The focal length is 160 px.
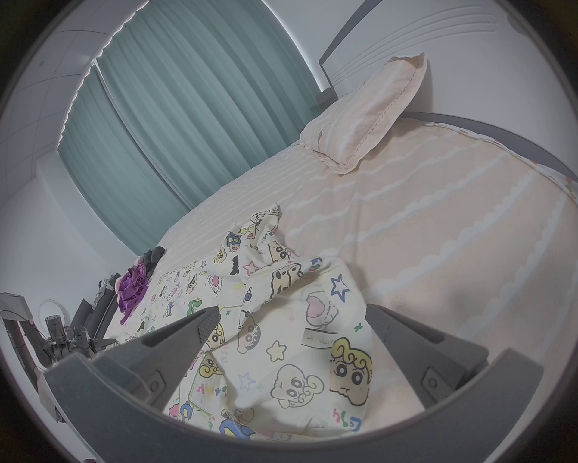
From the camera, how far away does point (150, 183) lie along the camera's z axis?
134.6cm

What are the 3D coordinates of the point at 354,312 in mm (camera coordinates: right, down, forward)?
(53, 64, 109)

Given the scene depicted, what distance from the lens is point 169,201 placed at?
1511 mm

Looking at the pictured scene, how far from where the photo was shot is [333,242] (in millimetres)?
207

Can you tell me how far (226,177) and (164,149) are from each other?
2.354ft

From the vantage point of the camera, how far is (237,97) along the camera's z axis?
1.028 m

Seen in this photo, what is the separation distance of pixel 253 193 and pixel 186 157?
4.103 ft

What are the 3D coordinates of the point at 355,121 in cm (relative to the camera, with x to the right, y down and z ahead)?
(16.9, -27.4, 32.0)

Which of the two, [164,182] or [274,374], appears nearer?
[274,374]

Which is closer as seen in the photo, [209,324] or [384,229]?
[209,324]

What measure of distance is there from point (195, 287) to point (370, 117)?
0.574 meters

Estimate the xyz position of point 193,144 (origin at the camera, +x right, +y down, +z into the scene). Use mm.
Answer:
(-890, -809, 1203)

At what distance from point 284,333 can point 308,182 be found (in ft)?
1.090

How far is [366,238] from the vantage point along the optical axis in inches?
7.30

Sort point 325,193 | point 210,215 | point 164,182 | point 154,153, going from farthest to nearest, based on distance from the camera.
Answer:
point 164,182 → point 154,153 → point 210,215 → point 325,193

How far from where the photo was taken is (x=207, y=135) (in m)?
1.182

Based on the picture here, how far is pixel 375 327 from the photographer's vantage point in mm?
78

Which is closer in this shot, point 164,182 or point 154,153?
point 154,153

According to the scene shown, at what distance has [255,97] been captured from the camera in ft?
3.455

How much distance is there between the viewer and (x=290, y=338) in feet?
0.448

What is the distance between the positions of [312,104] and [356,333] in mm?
1636

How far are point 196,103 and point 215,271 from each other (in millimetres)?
1526

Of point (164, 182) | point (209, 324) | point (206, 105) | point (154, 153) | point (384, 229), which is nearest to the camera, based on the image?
point (209, 324)
